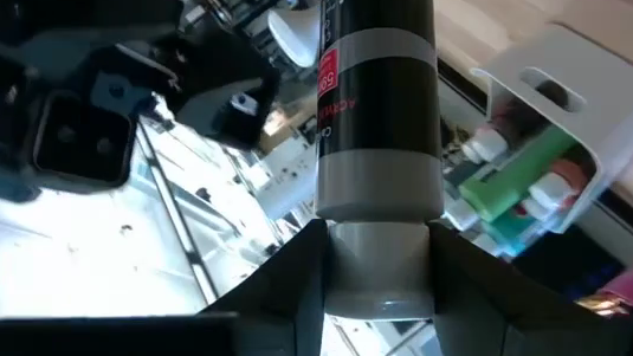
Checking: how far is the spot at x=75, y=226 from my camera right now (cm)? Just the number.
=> 307.3
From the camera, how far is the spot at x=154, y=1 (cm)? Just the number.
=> 14.9
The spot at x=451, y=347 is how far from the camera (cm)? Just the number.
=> 8.2
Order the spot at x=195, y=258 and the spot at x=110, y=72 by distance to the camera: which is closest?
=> spot at x=110, y=72
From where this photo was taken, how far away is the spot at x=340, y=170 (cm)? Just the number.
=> 9.3
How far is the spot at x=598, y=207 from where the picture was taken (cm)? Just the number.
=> 42.6
